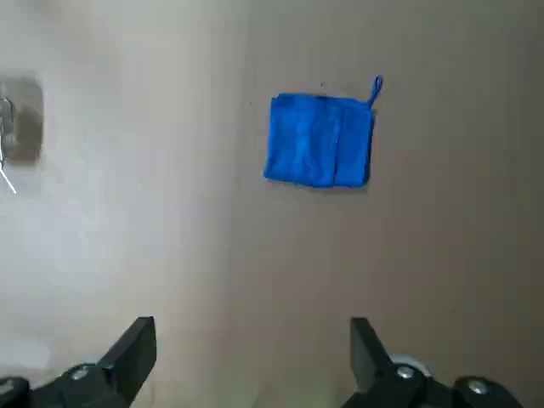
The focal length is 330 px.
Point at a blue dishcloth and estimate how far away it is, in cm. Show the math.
Position in the image: (320, 135)
Edge pixels: (269, 123), (371, 133)
Size in the image = sqrt((371 - 269)^2 + (133 - 123)^2) = 102 px
Actual size ≈ 17.3 cm
Depth = focal length * actual size / size in the image = 330 * 17.3 / 102 = 56.0 cm
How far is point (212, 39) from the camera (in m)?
0.541
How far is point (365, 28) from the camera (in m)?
0.533
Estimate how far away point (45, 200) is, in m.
0.595
